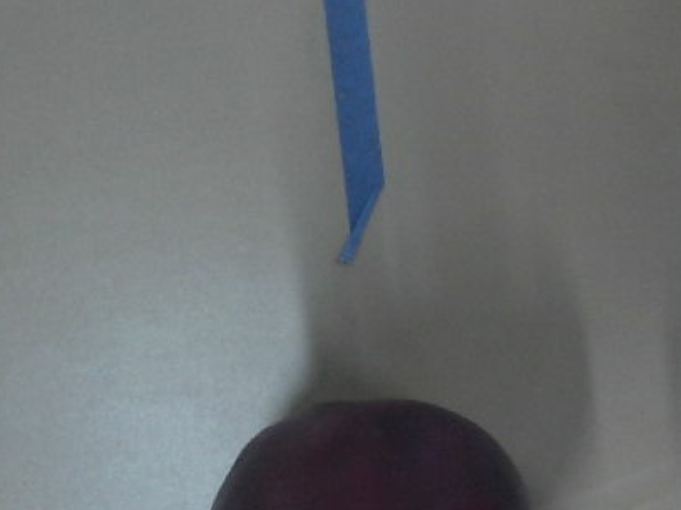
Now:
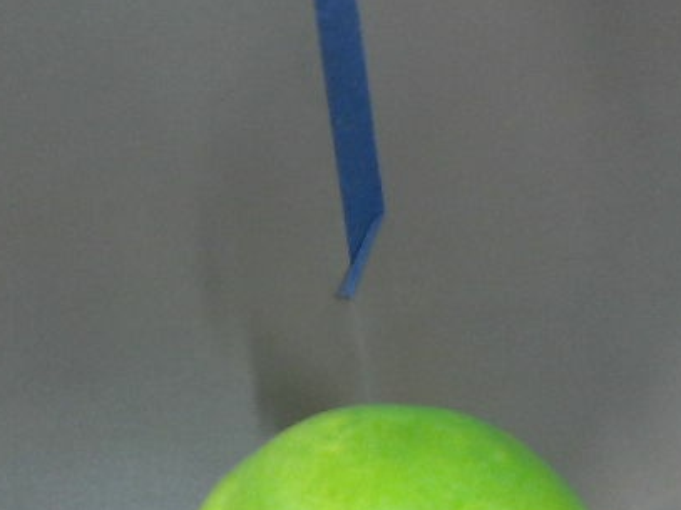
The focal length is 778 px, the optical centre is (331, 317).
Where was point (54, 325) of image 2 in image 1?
[159, 226]
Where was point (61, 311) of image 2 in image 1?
[166, 211]
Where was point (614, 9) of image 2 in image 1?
out of view
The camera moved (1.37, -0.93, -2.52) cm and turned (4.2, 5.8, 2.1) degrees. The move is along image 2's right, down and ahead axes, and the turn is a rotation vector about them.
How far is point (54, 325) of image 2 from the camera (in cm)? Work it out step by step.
In image 1: (159, 226)
Lens distortion: small
With the camera's turn undone = (159, 226) rotated by (-4.2, -5.8, -2.1) degrees = (73, 290)
Parallax in y = 290 - 325 = -35 px
Pixels from centre = 290 - 317 = -27 px
Depth = (focal length · move down - pixels from centre · move ahead) / parallax = (778 · (-0.93) - (-27) · (-2.52)) / (-35) = (-723.54 - 68.04) / (-35) = -791.58 / (-35) = 22.6 cm
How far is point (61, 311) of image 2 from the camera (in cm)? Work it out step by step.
In image 1: (166, 211)
Lens distortion: small
With the camera's turn undone = (166, 211) rotated by (-4.2, -5.8, -2.1) degrees = (80, 274)
Parallax in y = 274 - 311 = -37 px
Pixels from centre = 274 - 317 = -43 px
Depth = (focal length · move down - pixels from centre · move ahead) / parallax = (778 · (-0.93) - (-43) · (-2.52)) / (-37) = (-723.54 - 108.36) / (-37) = -831.9 / (-37) = 22.5 cm
